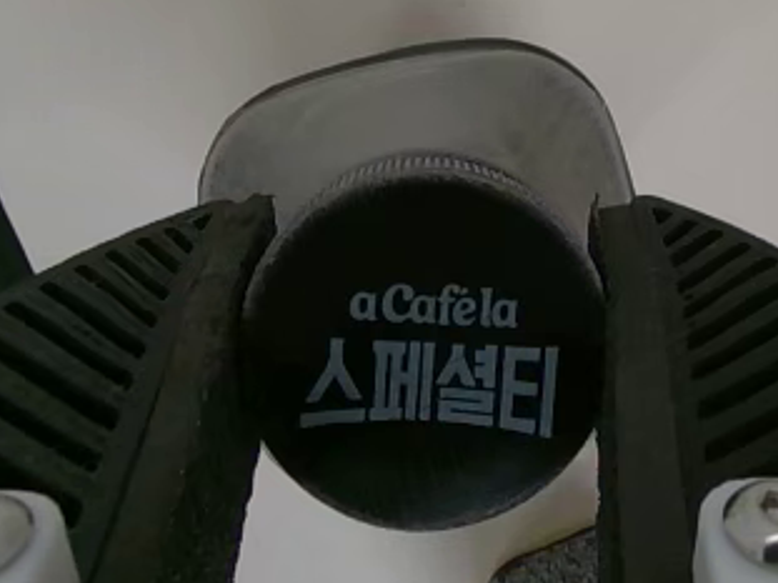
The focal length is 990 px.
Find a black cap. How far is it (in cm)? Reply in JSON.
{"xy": [424, 431], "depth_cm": 9.7}
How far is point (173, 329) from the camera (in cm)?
9.3
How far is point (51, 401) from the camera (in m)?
0.082
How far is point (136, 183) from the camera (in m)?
0.260
